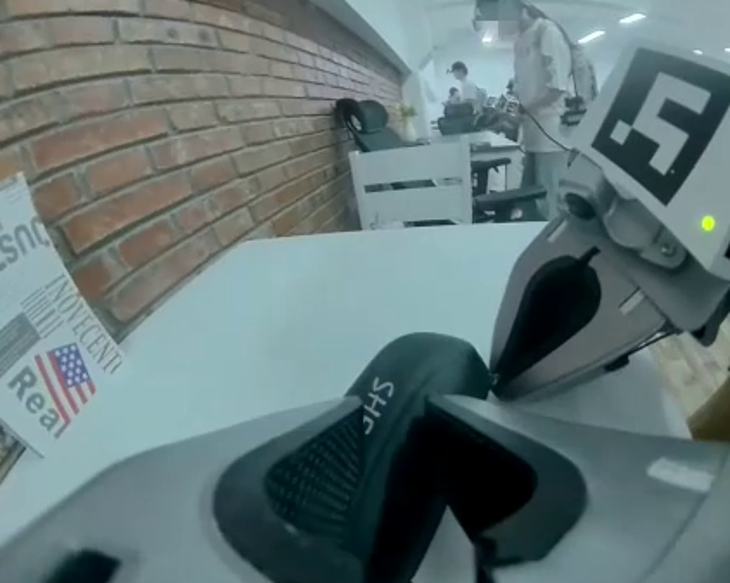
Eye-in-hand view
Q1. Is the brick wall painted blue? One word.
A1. No

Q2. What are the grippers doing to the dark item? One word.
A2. Gripping

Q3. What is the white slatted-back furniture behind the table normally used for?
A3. It is a chair, used for sitting on.

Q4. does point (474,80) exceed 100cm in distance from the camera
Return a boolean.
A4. True

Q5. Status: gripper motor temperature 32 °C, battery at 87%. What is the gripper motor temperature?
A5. 32 °C

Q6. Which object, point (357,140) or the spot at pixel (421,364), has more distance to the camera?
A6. Point (357,140)

